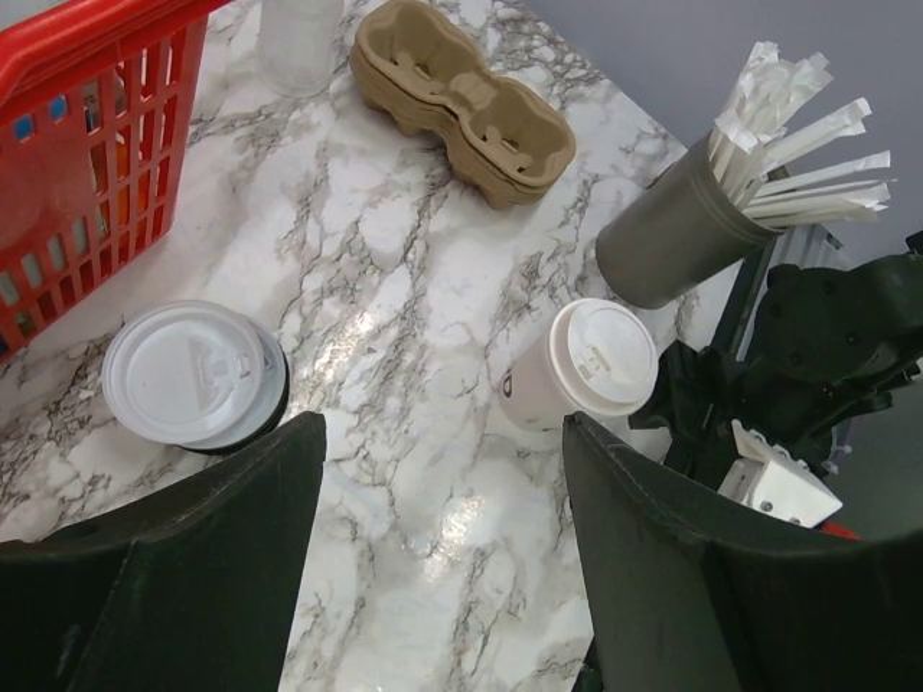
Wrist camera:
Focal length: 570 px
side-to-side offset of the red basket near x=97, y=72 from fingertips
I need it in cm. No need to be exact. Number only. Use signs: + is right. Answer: -13
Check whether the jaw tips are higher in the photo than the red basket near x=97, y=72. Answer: no
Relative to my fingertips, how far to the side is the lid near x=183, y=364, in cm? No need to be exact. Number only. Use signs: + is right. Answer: -17
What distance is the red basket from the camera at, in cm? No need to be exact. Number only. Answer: 21
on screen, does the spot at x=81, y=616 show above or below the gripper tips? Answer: below
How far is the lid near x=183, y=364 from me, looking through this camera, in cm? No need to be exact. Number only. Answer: 36
